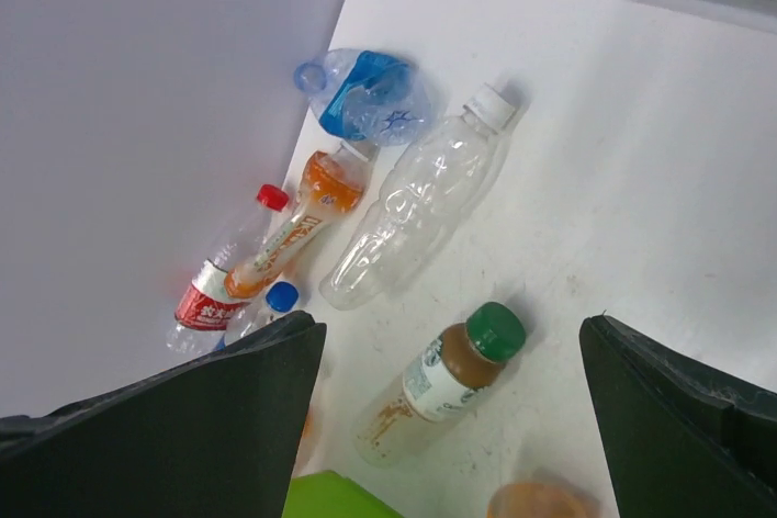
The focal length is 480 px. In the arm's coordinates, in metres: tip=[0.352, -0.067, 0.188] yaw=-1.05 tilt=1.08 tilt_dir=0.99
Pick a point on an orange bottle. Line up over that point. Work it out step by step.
Orange bottle: at (529, 504)
Where the gripper would land: (650, 300)
Offset right in the picture: about -0.061 m
Offset up in the picture: about -0.126 m
Picture right, in the arm's axes = (cos(yaw), sin(yaw)) = (cos(-1.05), sin(-1.05)) = (0.498, -0.867)
Picture up, in the arm's axes = (-sin(yaw), cos(yaw)) = (0.867, 0.498)
Move = offset right * picture right + offset up * picture up = -0.061 * (0.498, -0.867) + (-0.126) * (0.867, 0.498) = (-0.140, -0.010) m
Goal = tip + move = (0.352, -0.067) + (-0.140, -0.010) = (0.212, -0.077) m
Distance to move = sqrt((-0.140)^2 + (-0.010)^2) = 0.140 m
Lined up already (within 0.02 m)? 0.140 >= 0.02, so no
